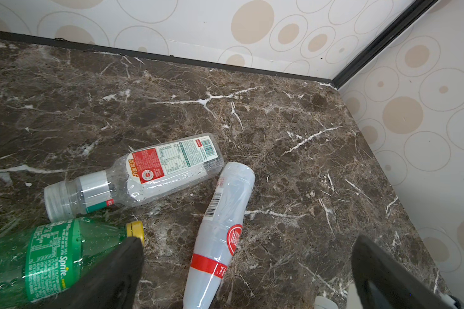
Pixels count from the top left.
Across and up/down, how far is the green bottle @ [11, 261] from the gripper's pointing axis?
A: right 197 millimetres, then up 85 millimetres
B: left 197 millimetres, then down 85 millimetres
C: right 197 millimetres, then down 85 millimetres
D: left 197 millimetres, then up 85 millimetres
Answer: B
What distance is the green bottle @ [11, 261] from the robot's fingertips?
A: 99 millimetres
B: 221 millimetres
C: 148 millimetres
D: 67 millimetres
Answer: B
